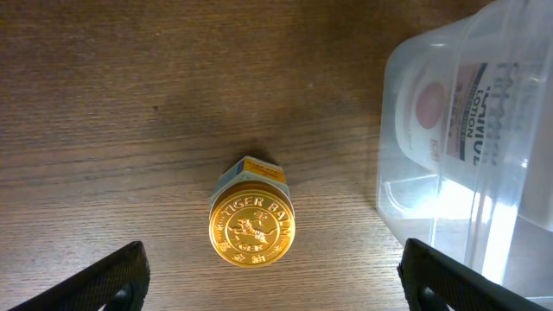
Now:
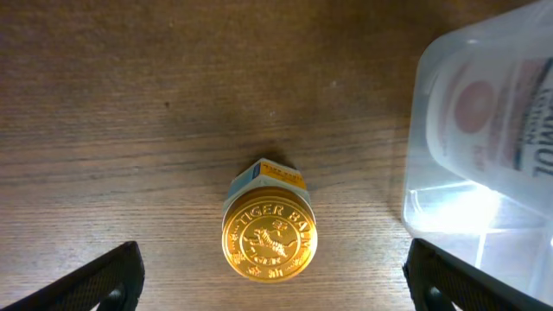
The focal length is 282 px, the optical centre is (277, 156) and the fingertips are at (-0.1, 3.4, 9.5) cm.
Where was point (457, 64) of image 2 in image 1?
[418, 66]
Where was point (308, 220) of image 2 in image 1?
[286, 210]
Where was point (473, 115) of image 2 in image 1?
[429, 112]
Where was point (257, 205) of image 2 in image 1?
[240, 198]
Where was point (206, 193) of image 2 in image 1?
[195, 189]
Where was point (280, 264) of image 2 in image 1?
[262, 251]
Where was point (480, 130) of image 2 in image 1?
[435, 126]
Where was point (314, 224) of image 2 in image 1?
[292, 213]
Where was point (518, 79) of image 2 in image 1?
[458, 82]
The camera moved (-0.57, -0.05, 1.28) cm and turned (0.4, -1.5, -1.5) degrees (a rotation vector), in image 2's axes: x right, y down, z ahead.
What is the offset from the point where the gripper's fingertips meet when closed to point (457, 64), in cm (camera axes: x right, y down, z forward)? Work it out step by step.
Match in image 1: (418, 66)
Lens distortion: small
With the camera's turn undone = (418, 66) rotated by (-0.4, 1.5, 1.5) degrees = (429, 71)
Disparity in x = 429 - 457 = -28 px
Pixels from centre = 429 - 277 = 152 px
Depth = (focal length * move right - pixels from centre * move ahead) / disparity = (282 * (-0.57) - 152 * 1.28) / (-28) = (-160.74 - 194.56) / (-28) = -355.3 / (-28) = 12.7 cm
Right of the camera = (x - centre x) * depth / focal length = (457 - 277) * 12.7 / 282 = 8.1 cm
Down from the camera = (y - centre y) * depth / focal length = (64 - 156) * 12.7 / 282 = -4.1 cm
Offset = (right, down, depth) - fingertips = (8.1, -4.1, 12.7) - (-0.1, 3.4, 9.5) = (8.2, -7.5, 3.2) cm
Would the fingertips close on that exact spot? no
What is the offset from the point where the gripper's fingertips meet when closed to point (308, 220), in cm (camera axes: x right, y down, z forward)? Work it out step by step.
Match in image 1: (286, 210)
Lens distortion: small
With the camera's turn undone = (286, 210) rotated by (-0.4, 1.5, 1.5) degrees = (292, 212)
Disparity in x = 292 - 308 = -16 px
Pixels from centre = 292 - 277 = 15 px
Depth = (focal length * move right - pixels from centre * move ahead) / disparity = (282 * (-0.57) - 15 * 1.28) / (-16) = (-160.74 - 19.2) / (-16) = -179.94 / (-16) = 11.2 cm
Right of the camera = (x - centre x) * depth / focal length = (308 - 277) * 11.2 / 282 = 1.2 cm
Down from the camera = (y - centre y) * depth / focal length = (220 - 156) * 11.2 / 282 = 2.5 cm
Offset = (right, down, depth) - fingertips = (1.2, 2.5, 11.2) - (-0.1, 3.4, 9.5) = (1.3, -0.9, 1.7) cm
Would the fingertips close on that exact spot? no
